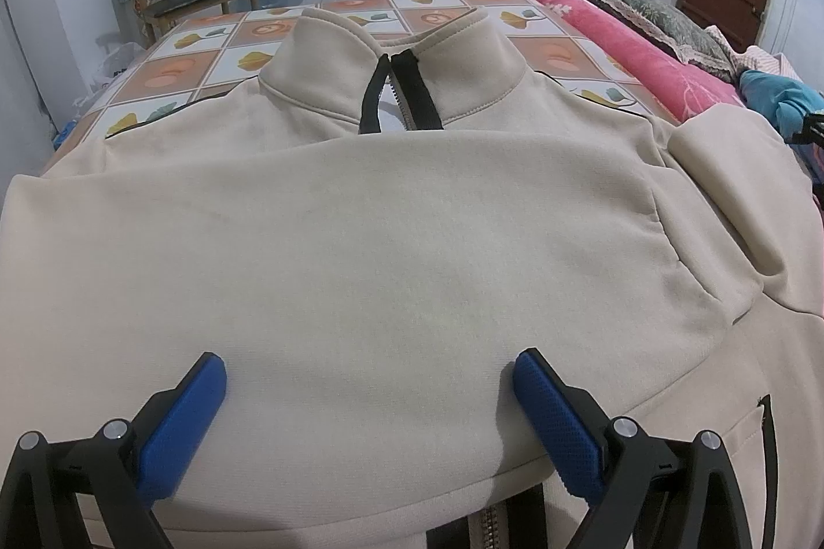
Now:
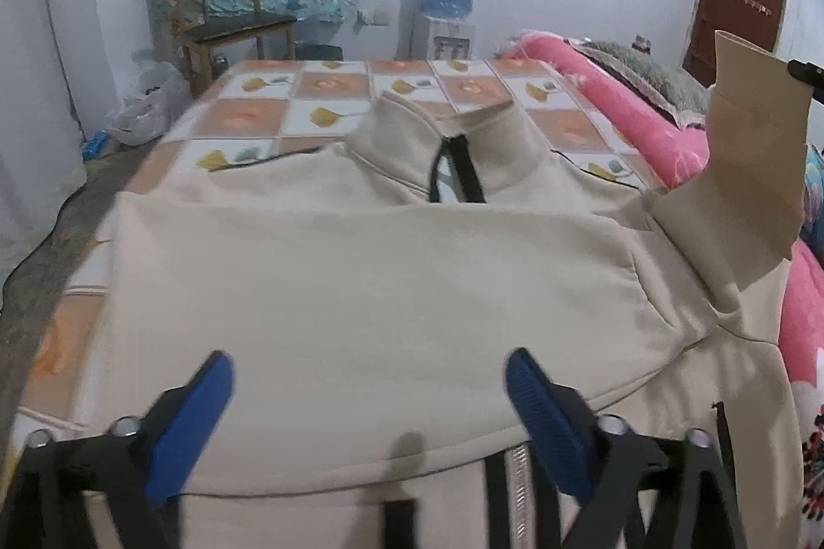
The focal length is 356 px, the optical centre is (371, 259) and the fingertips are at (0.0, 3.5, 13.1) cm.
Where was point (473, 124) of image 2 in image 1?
[425, 37]
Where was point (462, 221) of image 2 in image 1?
[408, 155]
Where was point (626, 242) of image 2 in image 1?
[643, 179]
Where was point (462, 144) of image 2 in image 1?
[410, 62]
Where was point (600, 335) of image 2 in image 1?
[622, 312]
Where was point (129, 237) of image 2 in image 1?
[12, 224]
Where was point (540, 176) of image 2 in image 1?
[519, 98]
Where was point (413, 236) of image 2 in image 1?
[338, 181]
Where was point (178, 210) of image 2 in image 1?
[64, 185]
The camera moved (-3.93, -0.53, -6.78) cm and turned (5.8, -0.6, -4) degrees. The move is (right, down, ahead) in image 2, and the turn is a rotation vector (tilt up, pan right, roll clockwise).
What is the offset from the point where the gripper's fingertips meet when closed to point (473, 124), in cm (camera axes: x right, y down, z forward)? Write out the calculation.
In image 1: (425, 37)
Lens distortion: too large to triangulate
Depth ≈ 26.9 cm
Right of the camera ≈ 8.4 cm
Down from the camera ≈ -11.1 cm
Offset = (right, down, depth) − fingertips = (8.4, -11.1, 26.9) − (0.0, 3.5, 13.1) = (8.4, -14.6, 13.8) cm
Between the fingers? no
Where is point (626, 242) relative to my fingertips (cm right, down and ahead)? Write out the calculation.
In image 1: (643, 179)
Lens distortion: noticeable, but triangulation still works here
Without the rotation = (643, 179) rotated by (-5.8, 0.6, 4) degrees = (649, 235)
Disparity in x = 649 − 626 = 23 px
Pixels from centre = 649 − 371 = 278 px
Depth = (focal length × move right − pixels from centre × move ahead) / disparity = (356 × (-3.93) − 278 × (-6.78)) / 23 = (-1399.08 − (-1884.84)) / 23 = 485.76 / 23 = 21.1 cm
Right of the camera ≈ 18.6 cm
Down from the camera ≈ -1.2 cm
Offset = (right, down, depth) − fingertips = (18.6, -1.2, 21.1) − (0.0, 3.5, 13.1) = (18.6, -4.7, 8.0) cm
Between the fingers? no
